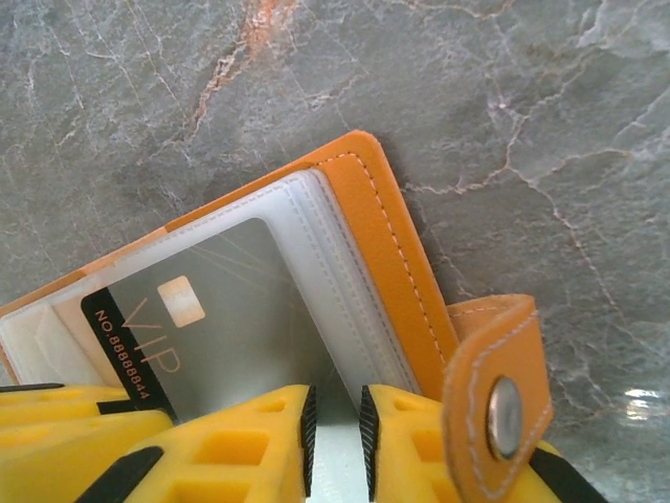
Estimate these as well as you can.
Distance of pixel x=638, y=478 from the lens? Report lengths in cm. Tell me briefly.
In this image, the depth of pixel x=638, y=478 is roughly 8.2 centimeters.

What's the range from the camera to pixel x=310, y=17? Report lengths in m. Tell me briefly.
In this image, the depth of pixel x=310, y=17 is roughly 0.084 meters.

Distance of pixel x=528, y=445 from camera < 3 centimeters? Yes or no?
no

